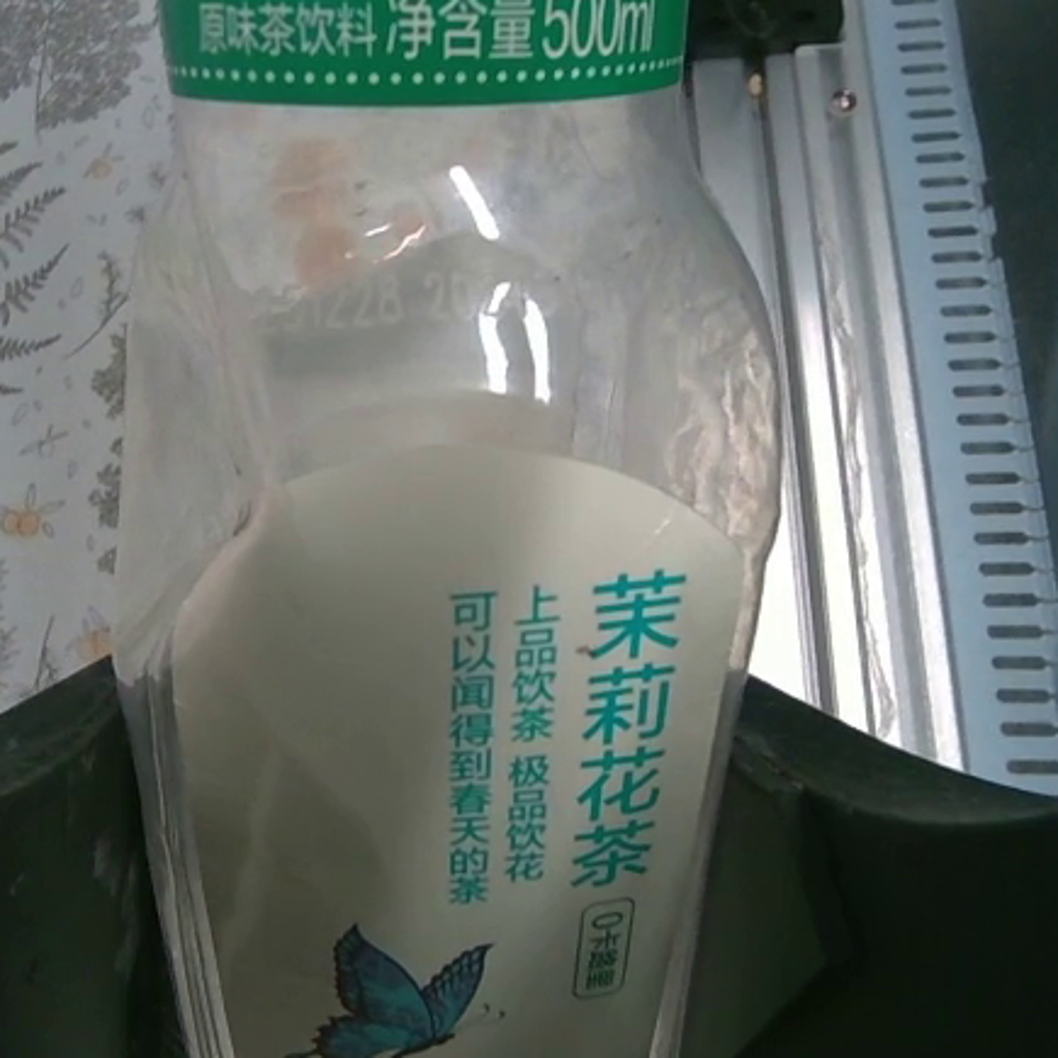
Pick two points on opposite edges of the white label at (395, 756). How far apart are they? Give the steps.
Real size: about 4.3 cm
Endpoints: (186, 756), (711, 756)
Apparent size = 711 - 186 = 525 px
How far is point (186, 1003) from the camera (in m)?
0.09
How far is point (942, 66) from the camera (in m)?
0.39
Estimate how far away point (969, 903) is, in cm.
5.1
